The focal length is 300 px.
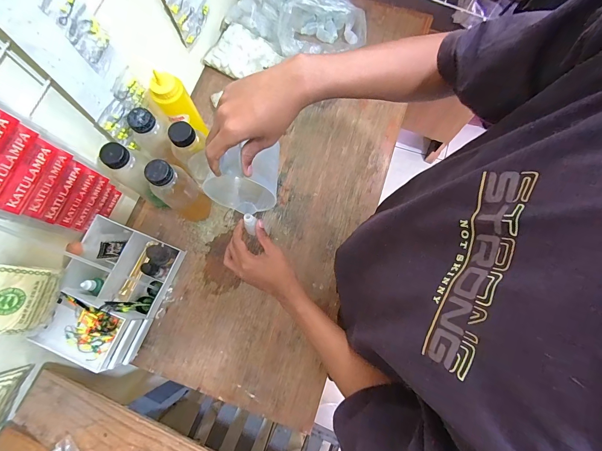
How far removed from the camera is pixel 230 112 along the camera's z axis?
0.313 m

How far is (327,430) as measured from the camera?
2.876 feet

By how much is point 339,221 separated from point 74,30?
1.673ft

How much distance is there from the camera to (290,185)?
0.666 metres

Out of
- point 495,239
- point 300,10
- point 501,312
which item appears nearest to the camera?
point 501,312

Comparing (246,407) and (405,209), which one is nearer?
(405,209)

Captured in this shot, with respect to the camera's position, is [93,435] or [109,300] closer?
[93,435]

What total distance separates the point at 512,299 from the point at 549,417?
2.54 inches

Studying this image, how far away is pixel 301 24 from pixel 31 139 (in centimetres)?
62.0

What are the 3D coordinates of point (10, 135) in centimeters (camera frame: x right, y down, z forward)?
(-33.0, -10.3, 34.7)

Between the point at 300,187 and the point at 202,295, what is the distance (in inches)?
11.95

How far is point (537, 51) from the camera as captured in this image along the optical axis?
9.69 inches

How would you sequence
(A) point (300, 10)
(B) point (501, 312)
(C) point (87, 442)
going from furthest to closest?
1. (A) point (300, 10)
2. (C) point (87, 442)
3. (B) point (501, 312)

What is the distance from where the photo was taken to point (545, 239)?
191 mm

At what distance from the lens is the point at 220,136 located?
32.1 cm

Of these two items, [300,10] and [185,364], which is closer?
[185,364]

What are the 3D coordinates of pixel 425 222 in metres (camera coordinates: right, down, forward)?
(0.120, -0.003, 0.292)

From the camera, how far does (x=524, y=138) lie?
237 mm

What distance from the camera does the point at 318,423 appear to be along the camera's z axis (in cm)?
88.4

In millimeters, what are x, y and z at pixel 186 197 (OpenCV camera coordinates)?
(-206, -50, 549)

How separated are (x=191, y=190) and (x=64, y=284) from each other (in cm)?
26.6

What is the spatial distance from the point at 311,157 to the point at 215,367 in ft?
1.546

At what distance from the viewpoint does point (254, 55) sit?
704 millimetres
